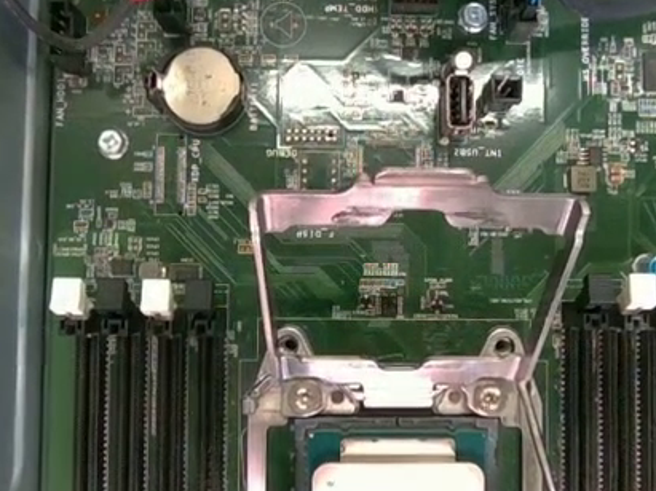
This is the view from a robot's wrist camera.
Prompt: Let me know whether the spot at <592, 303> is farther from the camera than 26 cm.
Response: No.

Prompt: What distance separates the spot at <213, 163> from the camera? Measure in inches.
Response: Approx. 6.6 in.

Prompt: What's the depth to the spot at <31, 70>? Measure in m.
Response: Approx. 0.164 m.

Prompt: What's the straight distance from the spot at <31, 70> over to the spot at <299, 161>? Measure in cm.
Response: Approx. 7.1 cm.

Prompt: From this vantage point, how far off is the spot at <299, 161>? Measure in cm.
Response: Approx. 16.8 cm.

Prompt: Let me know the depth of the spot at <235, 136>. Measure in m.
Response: Approx. 0.169 m.

